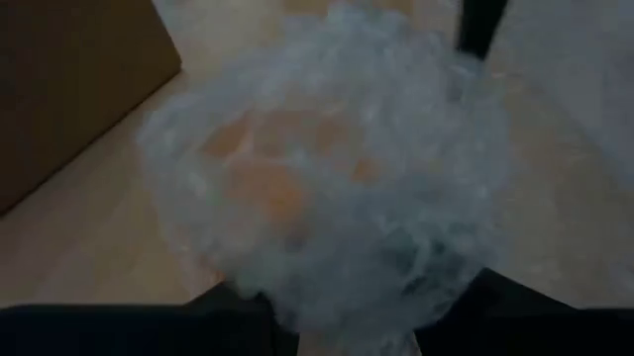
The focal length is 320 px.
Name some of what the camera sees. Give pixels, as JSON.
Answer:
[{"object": "mug", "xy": [272, 178]}]

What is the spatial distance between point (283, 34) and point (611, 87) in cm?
27.7

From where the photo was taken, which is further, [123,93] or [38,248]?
[123,93]

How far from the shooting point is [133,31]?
0.840ft

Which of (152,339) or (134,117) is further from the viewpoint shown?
(134,117)

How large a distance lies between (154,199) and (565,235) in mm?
236

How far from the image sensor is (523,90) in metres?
0.231

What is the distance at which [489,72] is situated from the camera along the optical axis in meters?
0.247

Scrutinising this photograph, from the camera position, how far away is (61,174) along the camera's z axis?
235mm

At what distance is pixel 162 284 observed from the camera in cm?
17.0

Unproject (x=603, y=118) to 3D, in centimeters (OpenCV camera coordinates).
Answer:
(18.3, -4.0, 20.5)

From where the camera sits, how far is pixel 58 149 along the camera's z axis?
232mm

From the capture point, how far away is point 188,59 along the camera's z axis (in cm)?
31.9

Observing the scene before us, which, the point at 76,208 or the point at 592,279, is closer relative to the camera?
the point at 592,279

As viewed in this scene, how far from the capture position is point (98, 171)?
23.3 centimetres

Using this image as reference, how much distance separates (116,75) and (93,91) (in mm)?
22

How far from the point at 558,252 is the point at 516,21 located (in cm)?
23.5

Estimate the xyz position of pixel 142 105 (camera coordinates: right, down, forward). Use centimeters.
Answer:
(-15.6, -6.6, 27.9)
